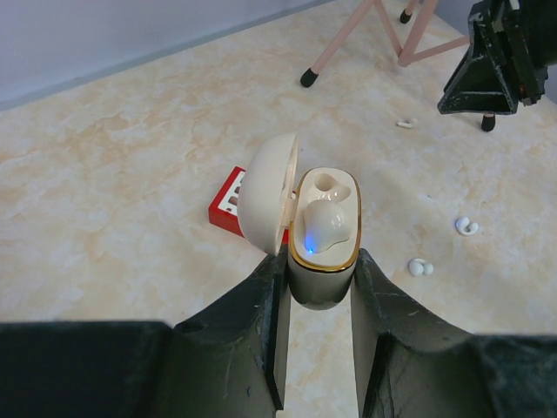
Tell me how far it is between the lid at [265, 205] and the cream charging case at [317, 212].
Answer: Around 0.016 m.
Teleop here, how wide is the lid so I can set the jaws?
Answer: Looks like 0.016 m.
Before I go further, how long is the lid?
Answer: It's about 0.038 m long.
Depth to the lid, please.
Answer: Roughly 0.114 m from the viewpoint.
